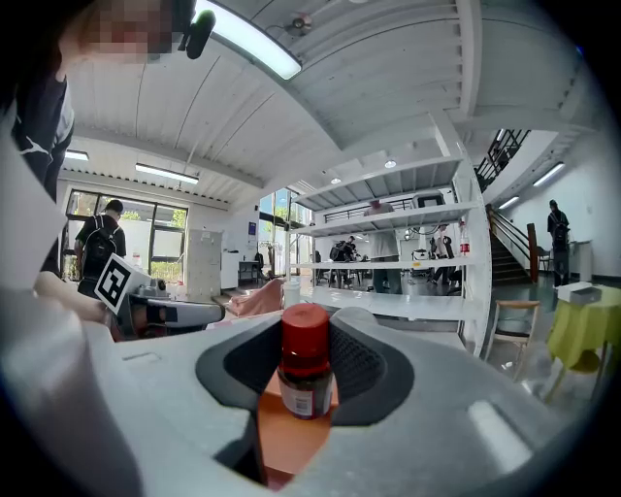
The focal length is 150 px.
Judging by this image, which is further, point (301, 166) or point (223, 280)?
point (223, 280)

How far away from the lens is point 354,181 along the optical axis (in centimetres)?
134.3

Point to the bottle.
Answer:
(304, 374)

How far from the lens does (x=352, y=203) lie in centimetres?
194.8

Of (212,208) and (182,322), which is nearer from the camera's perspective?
(182,322)

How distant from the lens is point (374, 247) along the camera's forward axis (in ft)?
5.999

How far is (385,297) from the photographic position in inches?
57.10

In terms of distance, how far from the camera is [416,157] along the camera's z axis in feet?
16.160

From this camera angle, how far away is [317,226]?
63.99 inches

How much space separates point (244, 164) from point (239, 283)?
3.480 metres

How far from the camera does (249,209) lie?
190.99 inches

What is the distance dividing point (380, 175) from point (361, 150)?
97.8 cm

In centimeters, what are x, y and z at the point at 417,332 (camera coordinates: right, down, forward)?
(123.5, 98.2, 129.0)

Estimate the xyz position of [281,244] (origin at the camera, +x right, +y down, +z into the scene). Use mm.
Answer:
(-1123, -76, 6058)

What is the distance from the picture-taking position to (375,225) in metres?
1.524

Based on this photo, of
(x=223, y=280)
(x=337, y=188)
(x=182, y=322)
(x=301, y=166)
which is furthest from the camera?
(x=223, y=280)

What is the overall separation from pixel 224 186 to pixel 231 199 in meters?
0.763

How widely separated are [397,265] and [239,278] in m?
4.463
